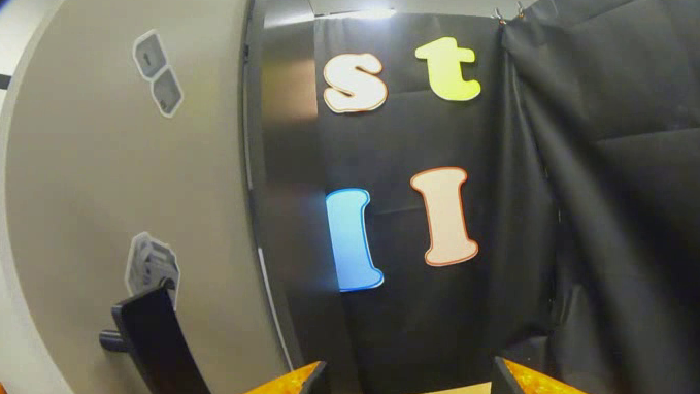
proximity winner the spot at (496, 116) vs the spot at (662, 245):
spot at (662, 245)
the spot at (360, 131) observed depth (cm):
90
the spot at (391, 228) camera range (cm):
87
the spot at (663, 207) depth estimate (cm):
42
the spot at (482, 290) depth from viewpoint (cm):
88
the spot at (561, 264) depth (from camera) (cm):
78
